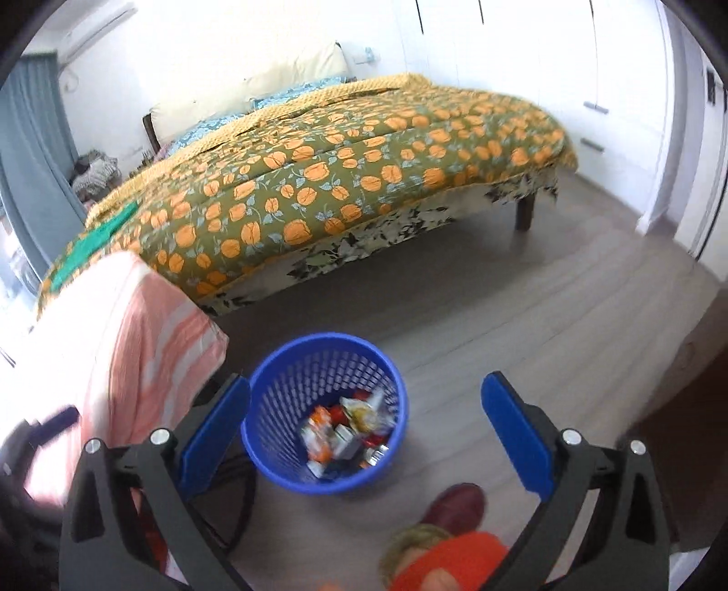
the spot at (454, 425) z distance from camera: 55 centimetres
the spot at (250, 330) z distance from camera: 84 centimetres
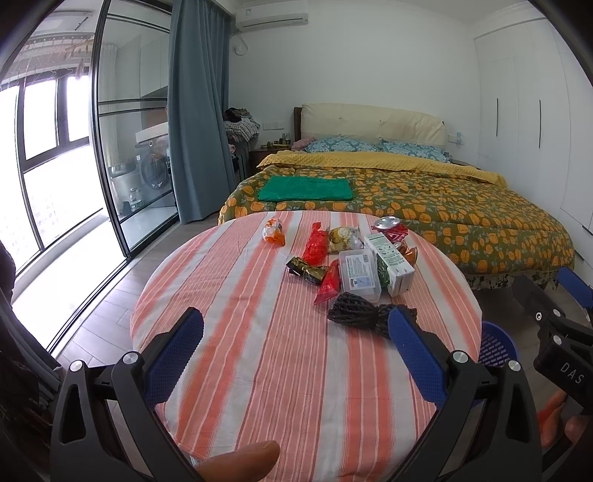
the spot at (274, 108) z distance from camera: 231 centimetres
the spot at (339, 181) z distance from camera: 95 centimetres
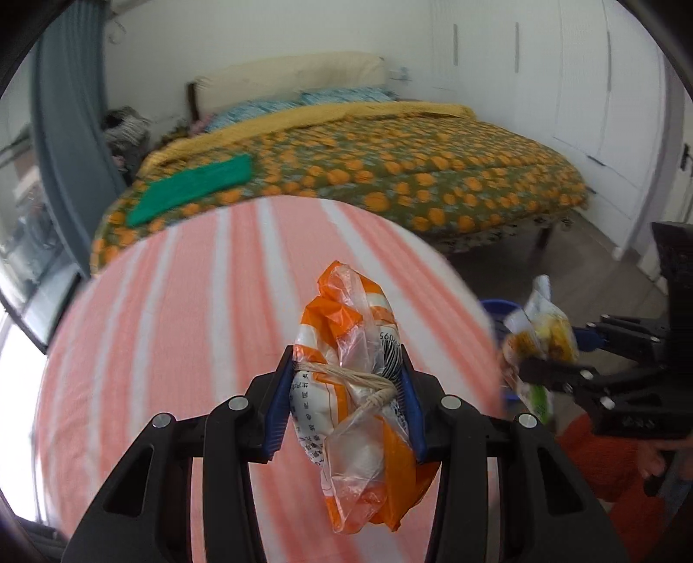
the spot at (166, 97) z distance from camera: 145 centimetres
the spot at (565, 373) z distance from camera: 11 centimetres
